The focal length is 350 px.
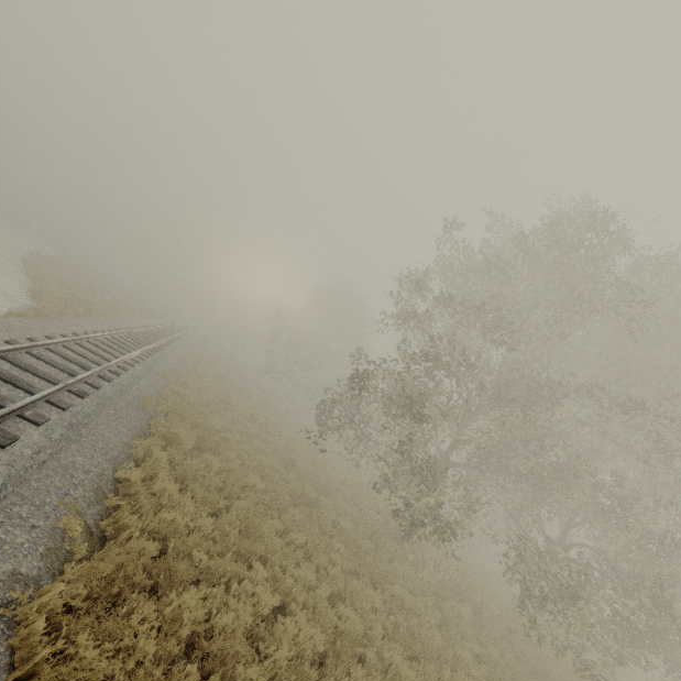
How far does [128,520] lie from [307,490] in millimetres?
8756

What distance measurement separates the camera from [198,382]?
22097 millimetres

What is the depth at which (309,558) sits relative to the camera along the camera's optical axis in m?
9.61

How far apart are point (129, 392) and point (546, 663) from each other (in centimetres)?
1637

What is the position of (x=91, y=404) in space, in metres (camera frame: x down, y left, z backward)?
(1.66, 6.41, -9.14)

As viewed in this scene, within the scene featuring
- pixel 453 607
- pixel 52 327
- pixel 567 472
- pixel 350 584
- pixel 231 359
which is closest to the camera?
pixel 350 584

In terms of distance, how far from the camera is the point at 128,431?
30.7 ft

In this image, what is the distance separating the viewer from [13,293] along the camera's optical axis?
57.8ft

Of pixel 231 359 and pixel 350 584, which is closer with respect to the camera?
pixel 350 584

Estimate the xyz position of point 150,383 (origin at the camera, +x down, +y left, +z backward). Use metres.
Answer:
(1.80, 7.91, -14.73)

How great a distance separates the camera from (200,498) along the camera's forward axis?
27.6 ft

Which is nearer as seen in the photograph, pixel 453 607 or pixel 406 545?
pixel 453 607

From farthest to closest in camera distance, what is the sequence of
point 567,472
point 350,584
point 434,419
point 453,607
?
1. point 567,472
2. point 453,607
3. point 434,419
4. point 350,584

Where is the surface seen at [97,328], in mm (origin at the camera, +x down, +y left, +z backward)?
(-581, 12096, -17678)

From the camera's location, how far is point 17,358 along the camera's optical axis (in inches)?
347

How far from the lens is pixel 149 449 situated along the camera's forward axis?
945 centimetres

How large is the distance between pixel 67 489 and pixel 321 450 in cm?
1167

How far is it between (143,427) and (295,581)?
19.9ft

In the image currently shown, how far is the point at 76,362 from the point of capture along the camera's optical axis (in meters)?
11.1

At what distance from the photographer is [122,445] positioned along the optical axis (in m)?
8.48

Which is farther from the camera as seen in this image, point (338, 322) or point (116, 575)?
point (338, 322)
